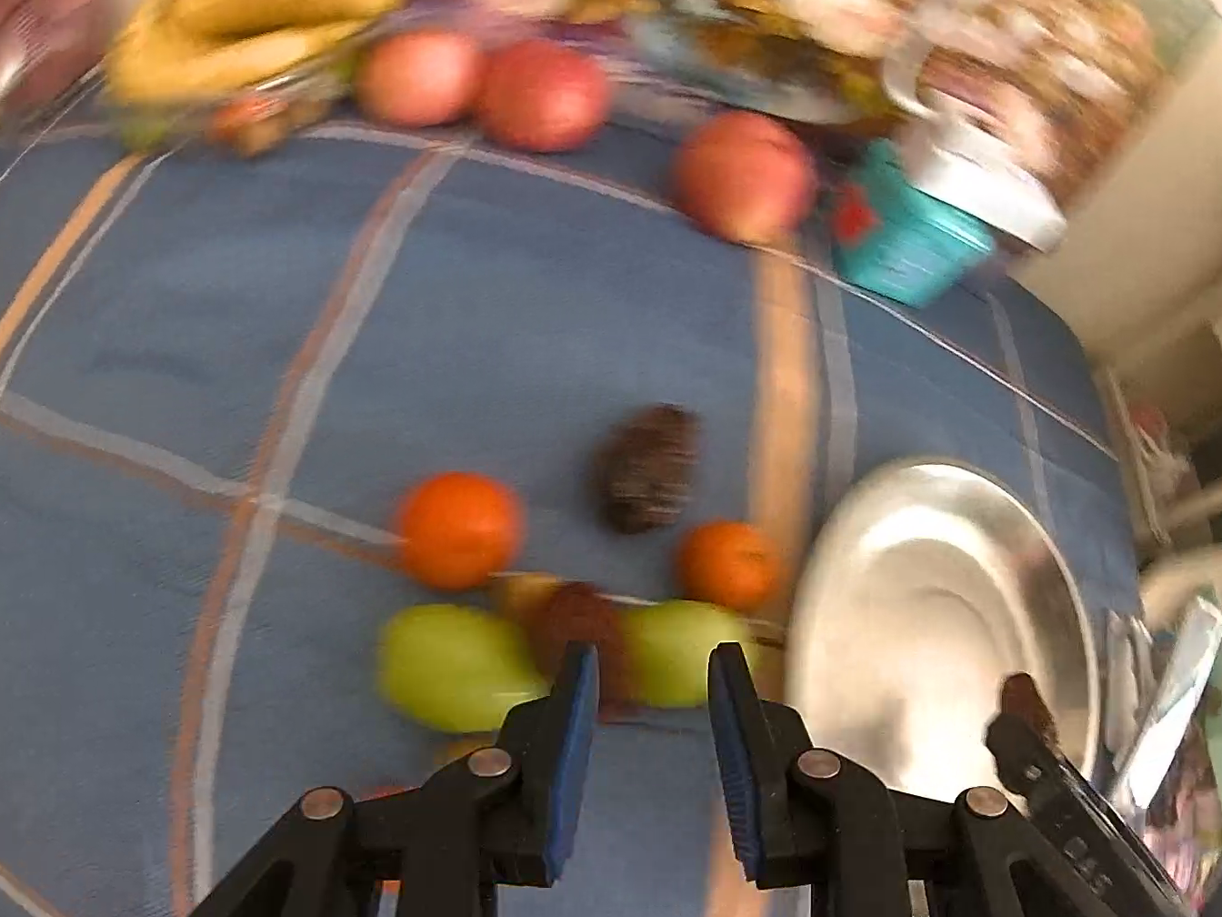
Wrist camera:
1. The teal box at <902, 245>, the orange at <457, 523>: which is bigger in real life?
The teal box
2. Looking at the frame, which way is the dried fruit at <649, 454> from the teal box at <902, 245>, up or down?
Down
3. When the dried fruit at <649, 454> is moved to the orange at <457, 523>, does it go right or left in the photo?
Left
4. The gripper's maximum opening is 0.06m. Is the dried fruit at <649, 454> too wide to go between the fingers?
No
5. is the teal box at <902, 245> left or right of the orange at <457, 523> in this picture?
Right
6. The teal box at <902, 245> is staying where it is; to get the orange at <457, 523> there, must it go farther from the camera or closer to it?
Farther
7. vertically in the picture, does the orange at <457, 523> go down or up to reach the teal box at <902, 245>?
Up
